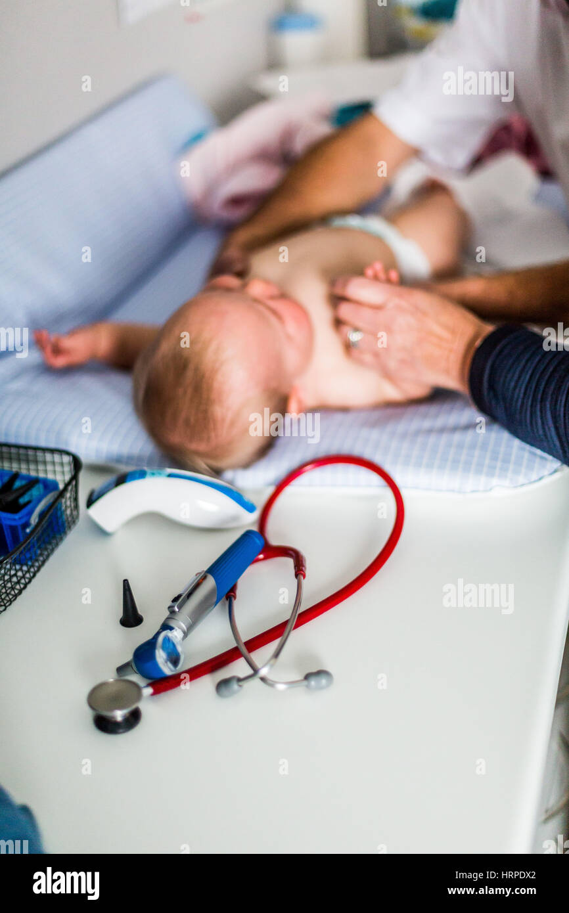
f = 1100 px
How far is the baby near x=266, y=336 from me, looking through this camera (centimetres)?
122.9 centimetres
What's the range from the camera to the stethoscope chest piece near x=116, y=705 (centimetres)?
90.3 centimetres
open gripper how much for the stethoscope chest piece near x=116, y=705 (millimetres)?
45 millimetres
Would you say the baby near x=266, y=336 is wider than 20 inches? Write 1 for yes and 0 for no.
0
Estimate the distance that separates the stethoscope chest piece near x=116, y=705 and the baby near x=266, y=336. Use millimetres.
485 millimetres
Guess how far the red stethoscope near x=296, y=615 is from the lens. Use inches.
37.4 inches
